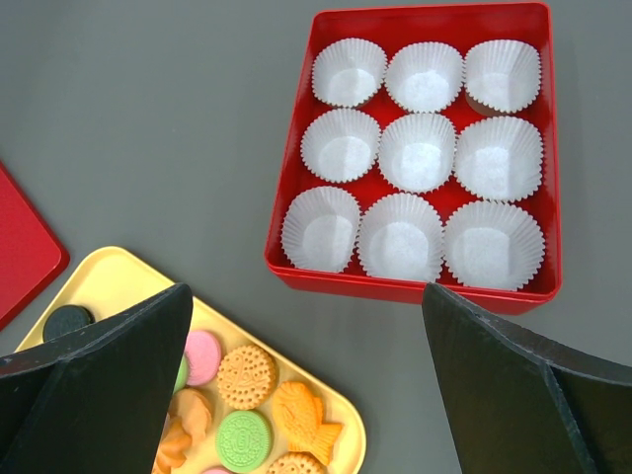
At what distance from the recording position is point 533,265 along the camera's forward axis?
0.905ft

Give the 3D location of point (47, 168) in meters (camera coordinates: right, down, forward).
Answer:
(-0.305, -0.082, 0.435)

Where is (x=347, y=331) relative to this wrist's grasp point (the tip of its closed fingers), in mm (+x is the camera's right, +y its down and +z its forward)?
(29, 53, 164)

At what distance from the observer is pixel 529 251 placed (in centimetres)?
28.6

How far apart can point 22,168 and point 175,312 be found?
44.0cm

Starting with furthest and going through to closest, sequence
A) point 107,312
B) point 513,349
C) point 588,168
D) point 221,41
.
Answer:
point 221,41 > point 107,312 > point 588,168 > point 513,349

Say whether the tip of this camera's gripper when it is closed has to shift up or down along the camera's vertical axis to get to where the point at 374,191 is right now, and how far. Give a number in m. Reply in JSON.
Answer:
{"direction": "up", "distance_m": 0.064}

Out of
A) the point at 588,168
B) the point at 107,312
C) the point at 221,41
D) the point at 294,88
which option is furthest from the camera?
the point at 221,41

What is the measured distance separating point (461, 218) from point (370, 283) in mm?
97

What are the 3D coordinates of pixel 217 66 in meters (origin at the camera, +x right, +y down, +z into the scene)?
(-0.112, -0.198, 0.438)

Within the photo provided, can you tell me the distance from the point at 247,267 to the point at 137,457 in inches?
9.70

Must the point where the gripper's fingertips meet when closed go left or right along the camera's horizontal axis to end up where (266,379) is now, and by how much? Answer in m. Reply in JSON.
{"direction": "left", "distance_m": 0.035}

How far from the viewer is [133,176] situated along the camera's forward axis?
0.41 meters

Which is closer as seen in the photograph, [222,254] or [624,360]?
[624,360]

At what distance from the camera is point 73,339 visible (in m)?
0.09

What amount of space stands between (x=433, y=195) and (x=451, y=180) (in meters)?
0.02

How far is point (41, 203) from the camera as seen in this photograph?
1.375 feet

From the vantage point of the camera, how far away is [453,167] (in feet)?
1.04

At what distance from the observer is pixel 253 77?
42.2 centimetres

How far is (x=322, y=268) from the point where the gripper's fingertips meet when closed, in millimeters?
177

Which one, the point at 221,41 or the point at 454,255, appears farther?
the point at 221,41

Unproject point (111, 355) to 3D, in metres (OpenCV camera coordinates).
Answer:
(-0.048, 0.027, 0.090)

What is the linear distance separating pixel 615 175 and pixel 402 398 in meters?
0.25

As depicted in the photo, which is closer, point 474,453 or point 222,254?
point 474,453

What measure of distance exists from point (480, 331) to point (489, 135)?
0.28m

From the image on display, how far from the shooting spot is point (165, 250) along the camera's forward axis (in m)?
0.37

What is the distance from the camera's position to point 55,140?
0.45 metres
